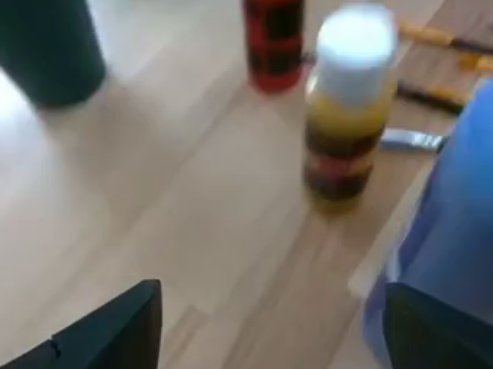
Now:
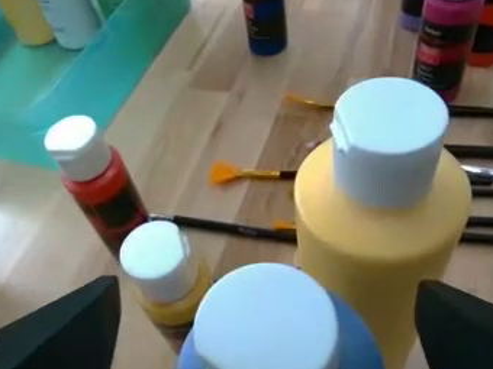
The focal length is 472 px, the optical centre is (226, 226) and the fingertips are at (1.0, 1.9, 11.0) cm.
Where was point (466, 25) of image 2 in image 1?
out of view
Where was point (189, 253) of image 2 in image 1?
[393, 52]
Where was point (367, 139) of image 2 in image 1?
out of view
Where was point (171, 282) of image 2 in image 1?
[360, 83]
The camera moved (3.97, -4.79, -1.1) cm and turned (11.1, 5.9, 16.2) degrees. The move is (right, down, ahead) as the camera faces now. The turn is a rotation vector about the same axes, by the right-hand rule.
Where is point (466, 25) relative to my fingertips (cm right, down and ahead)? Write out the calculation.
Same point in image 1: out of view, so can't triangulate
Depth by eye ≈ 28.1 cm
Right of the camera ≈ 14.5 cm
Down from the camera ≈ -12.2 cm
Offset = (right, down, depth) - fingertips = (14.5, -12.2, 28.1) - (1.0, 1.9, 11.0) = (13.5, -14.1, 17.1) cm
Is that point where the fingertips would close? no
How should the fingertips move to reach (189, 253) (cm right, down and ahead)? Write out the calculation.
Same point in image 1: (393, 52)
Lens distortion: small
Corrected for the turn = (393, 52) rotated by (-11.1, -5.9, -16.2) degrees = (295, 123)
Parallax in y = 123 - 253 = -130 px
Pixels from centre = 123 - 226 = -103 px
Depth = (focal length * move down - pixels from centre * move ahead) / parallax = (472 * (-4.79) - (-103) * (-1.1)) / (-130) = (-2260.88 - 113.3) / (-130) = -2374.18 / (-130) = 18.3 cm
Right of the camera = (x - centre x) * depth / focal length = (189 - 226) * 18.3 / 472 = -1.4 cm
Down from the camera = (y - centre y) * depth / focal length = (253 - 226) * 18.3 / 472 = 1.0 cm
Offset = (right, down, depth) - fingertips = (-1.4, 1.0, 18.3) - (1.0, 1.9, 11.0) = (-2.4, -0.9, 7.3) cm
Is that point where the fingertips would close? no
